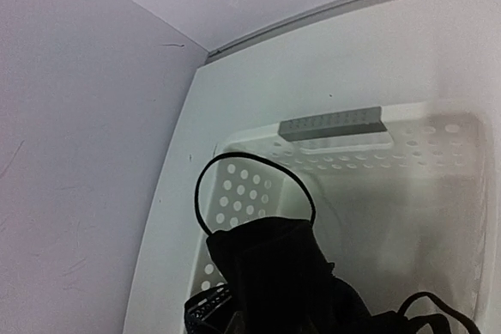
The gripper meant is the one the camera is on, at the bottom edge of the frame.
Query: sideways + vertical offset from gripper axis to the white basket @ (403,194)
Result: 10.7 centimeters right, 2.3 centimeters down
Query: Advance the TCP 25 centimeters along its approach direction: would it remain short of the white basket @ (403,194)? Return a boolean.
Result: False
